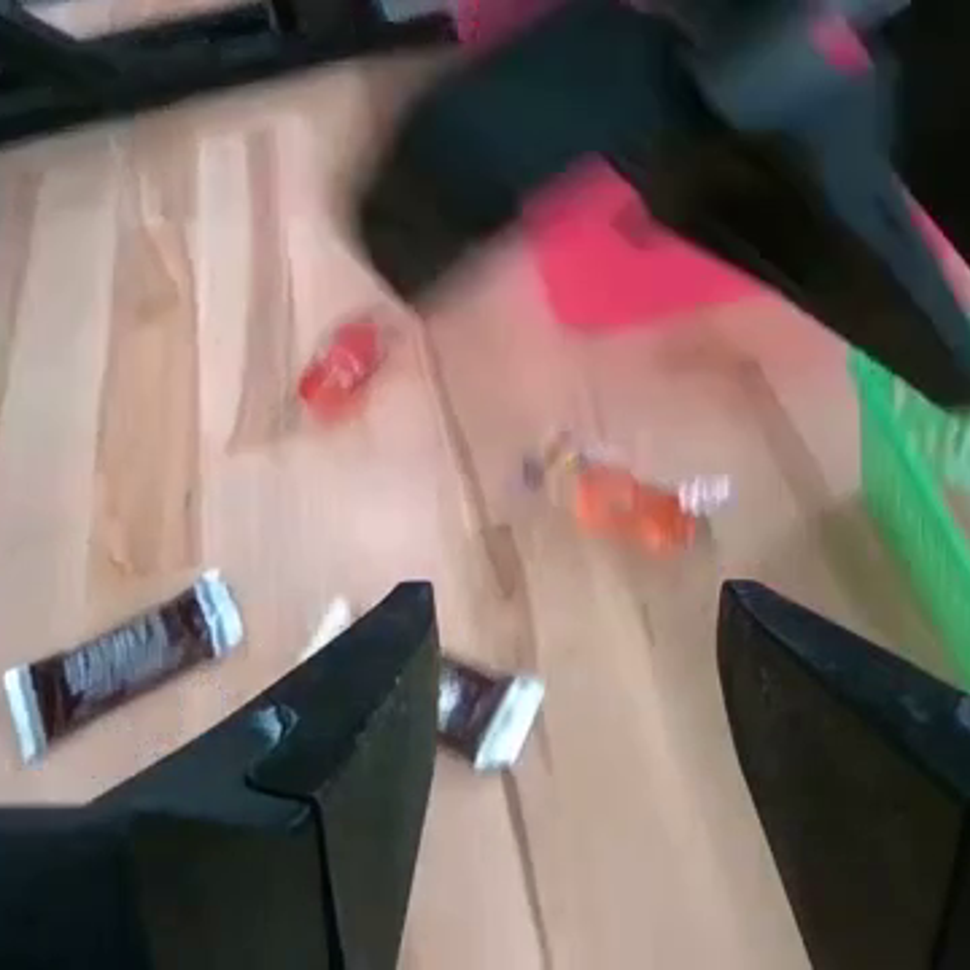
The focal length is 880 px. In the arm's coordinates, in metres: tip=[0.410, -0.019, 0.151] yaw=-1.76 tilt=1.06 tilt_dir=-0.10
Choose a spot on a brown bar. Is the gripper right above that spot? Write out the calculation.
Brown bar: at (125, 661)
Spot straight below the gripper: (645, 930)
Gap right in the picture ≈ -0.161 m
Gap up in the picture ≈ 0.080 m
Picture right, in the arm's axes = (cos(yaw), sin(yaw)) = (cos(-1.76), sin(-1.76)) = (-0.188, -0.982)
Picture up, in the arm's axes = (-sin(yaw), cos(yaw)) = (0.982, -0.188)
Move = gap right × picture right + gap up × picture up = -0.161 × (-0.188, -0.982) + 0.080 × (0.982, -0.188) = (0.109, 0.143) m
Target = tip + move = (0.410, -0.019) + (0.109, 0.143) = (0.519, 0.124) m
Distance to move = √(0.109² + 0.143²) = 0.180 m
Lined up (within 0.02 m)? 0.180 ≥ 0.02, so no
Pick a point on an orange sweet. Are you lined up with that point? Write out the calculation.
Orange sweet: at (631, 499)
Spot straight below the gripper: (645, 930)
Gap right in the picture ≈ 0.007 m
Gap up in the picture ≈ 0.135 m
Picture right, in the arm's axes = (cos(yaw), sin(yaw)) = (cos(-1.76), sin(-1.76)) = (-0.188, -0.982)
Picture up, in the arm's axes = (-sin(yaw), cos(yaw)) = (0.982, -0.188)
Move = gap right × picture right + gap up × picture up = 0.007 × (-0.188, -0.982) + 0.135 × (0.982, -0.188) = (0.131, -0.032) m
Target = tip + move = (0.410, -0.019) + (0.131, -0.032) = (0.541, -0.051) m
Distance to move = √(0.131² + (-0.032)²) = 0.135 m
Lined up (within 0.02 m)? 0.135 ≥ 0.02, so no
